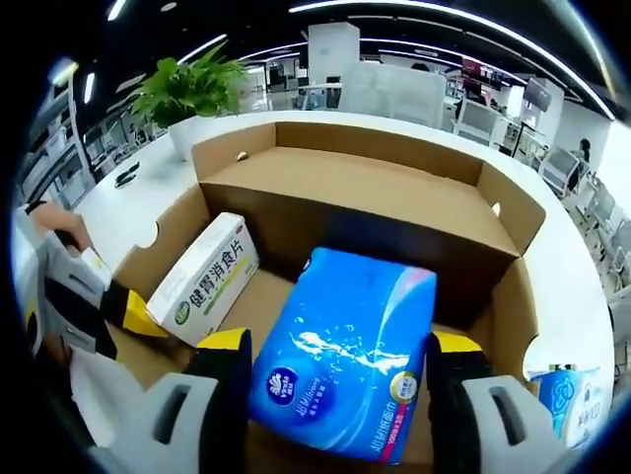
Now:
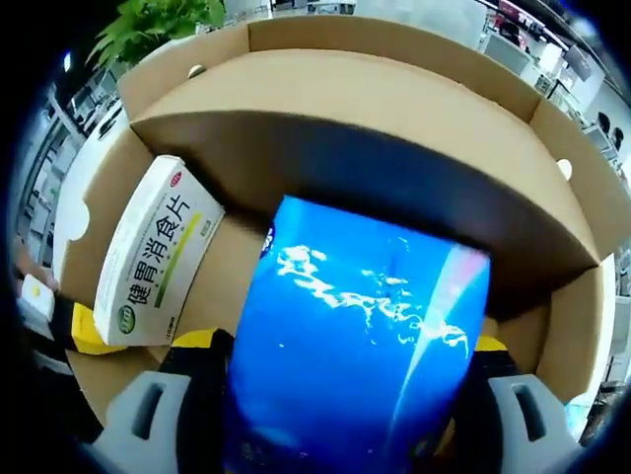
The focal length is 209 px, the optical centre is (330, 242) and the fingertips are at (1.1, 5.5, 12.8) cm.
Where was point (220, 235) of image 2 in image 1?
[256, 277]
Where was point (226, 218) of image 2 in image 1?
[261, 267]
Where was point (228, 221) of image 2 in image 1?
[262, 269]
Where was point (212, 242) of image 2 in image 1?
[250, 280]
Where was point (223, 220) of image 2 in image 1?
[259, 268]
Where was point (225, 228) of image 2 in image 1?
[259, 273]
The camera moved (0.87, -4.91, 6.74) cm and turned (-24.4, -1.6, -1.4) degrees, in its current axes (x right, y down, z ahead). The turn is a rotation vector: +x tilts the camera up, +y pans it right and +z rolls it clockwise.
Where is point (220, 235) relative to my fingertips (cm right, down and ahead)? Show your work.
In image 1: (256, 277)
Lens distortion: small
With the camera's turn undone = (256, 277) rotated by (24.4, 1.6, 1.4) degrees = (261, 185)
Shift in y = 185 − 235 = -50 px
Pixels from centre = 185 − 242 = -57 px
Depth = (focal length × move down − pixels from centre × move ahead) ÷ shift = (209 × (-4.91) − (-57) × 6.74) ÷ (-50) = (-1026.19 − (-384.18)) ÷ (-50) = -642.01 ÷ (-50) = 12.8 cm
Right of the camera ≈ -7.5 cm
Down from the camera ≈ -0.5 cm
Offset = (right, down, depth) − fingertips = (-7.5, -0.5, 12.8) − (1.1, 5.5, 12.8) = (-8.6, -6.0, 0.0) cm
Would closing now pinch that exact spot? no
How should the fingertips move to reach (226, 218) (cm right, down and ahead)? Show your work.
In image 1: (261, 267)
Lens distortion: too large to triangulate
Estimated depth ≈ 14.1 cm
Right of the camera ≈ -7.8 cm
Down from the camera ≈ -1.7 cm
Offset = (right, down, depth) − fingertips = (-7.8, -1.7, 14.1) − (1.1, 5.5, 12.8) = (-8.9, -7.2, 1.3) cm
Would closing now pinch that exact spot? no
